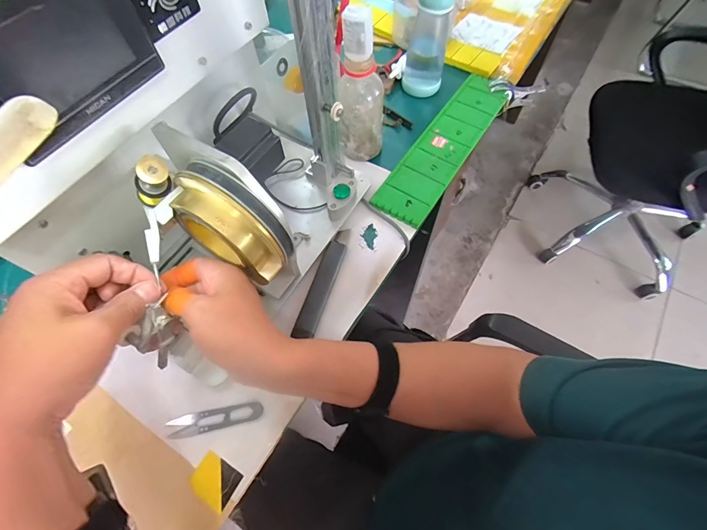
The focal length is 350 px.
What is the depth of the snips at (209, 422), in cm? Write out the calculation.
Opposite edges: (167, 428), (263, 407)
Actual size ~ 10.9 cm
Apparent size = sqrt((263 - 167)**2 + (428 - 407)**2) = 98 px
Distance from the camera = focal length * actual size / apparent size = 350 * 10.9 / 98 = 38.9 cm
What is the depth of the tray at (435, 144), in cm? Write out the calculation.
Opposite edges: (488, 82), (391, 216)
Actual size ~ 26.6 cm
Apparent size = sqrt((488 - 391)**2 + (216 - 82)**2) = 165 px
Distance from the camera = focal length * actual size / apparent size = 350 * 26.6 / 165 = 56.4 cm
